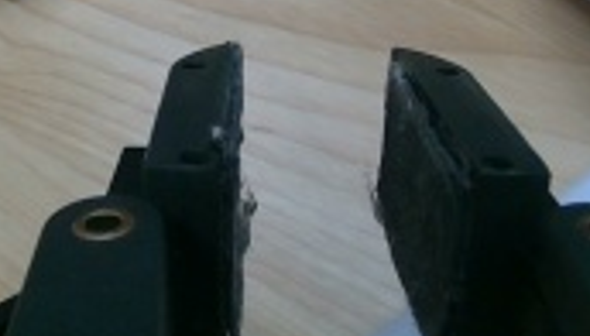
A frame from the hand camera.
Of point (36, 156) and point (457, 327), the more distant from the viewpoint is point (36, 156).
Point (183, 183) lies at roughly 7.4 cm from the camera.
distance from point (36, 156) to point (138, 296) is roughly 11.0 cm
